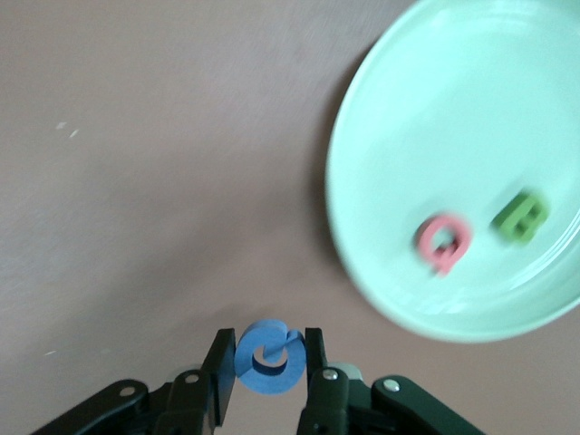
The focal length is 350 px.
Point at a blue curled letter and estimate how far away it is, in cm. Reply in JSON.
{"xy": [265, 380], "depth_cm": 14.8}
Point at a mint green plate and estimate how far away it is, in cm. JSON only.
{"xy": [458, 118], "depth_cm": 20.0}
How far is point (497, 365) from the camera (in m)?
0.25
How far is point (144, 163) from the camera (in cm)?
18.7
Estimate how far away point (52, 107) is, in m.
0.18
